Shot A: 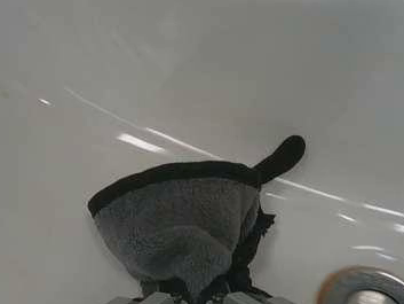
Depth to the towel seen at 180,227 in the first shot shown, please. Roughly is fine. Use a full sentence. The towel seen at 180,227 in the first shot shown sits 8 inches from the camera.
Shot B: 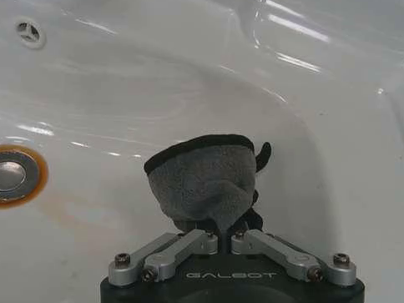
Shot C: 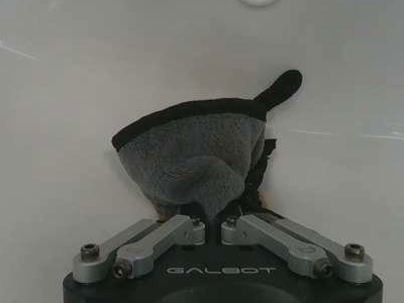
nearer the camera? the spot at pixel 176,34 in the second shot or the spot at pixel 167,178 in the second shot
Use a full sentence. Measured from the camera, the closer of the spot at pixel 176,34 in the second shot and the spot at pixel 167,178 in the second shot is the spot at pixel 167,178 in the second shot.
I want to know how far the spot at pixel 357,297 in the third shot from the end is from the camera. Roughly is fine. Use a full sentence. Seen from the camera, the spot at pixel 357,297 in the third shot from the end lies at a depth of 9 inches.
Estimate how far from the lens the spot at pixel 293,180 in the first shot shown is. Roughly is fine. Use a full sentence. The distance from the camera to the spot at pixel 293,180 in the first shot shown is 10 inches.
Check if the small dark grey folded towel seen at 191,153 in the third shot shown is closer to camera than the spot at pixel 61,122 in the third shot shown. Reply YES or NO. YES.
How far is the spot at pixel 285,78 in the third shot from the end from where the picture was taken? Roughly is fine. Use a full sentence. The camera is separated from the spot at pixel 285,78 in the third shot from the end by 10 inches.
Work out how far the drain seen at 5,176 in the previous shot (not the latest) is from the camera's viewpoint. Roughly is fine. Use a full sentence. The drain seen at 5,176 in the previous shot (not the latest) lies at roughly 12 inches from the camera.
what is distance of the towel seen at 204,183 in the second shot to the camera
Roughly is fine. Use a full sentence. The camera's distance to the towel seen at 204,183 in the second shot comes out to 8 inches.
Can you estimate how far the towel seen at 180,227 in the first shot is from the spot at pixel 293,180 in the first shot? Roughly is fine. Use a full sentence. The towel seen at 180,227 in the first shot lies at a distance from the spot at pixel 293,180 in the first shot of about 4 inches.
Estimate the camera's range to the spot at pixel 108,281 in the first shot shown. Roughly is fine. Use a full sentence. The distance from the camera to the spot at pixel 108,281 in the first shot shown is 10 inches.
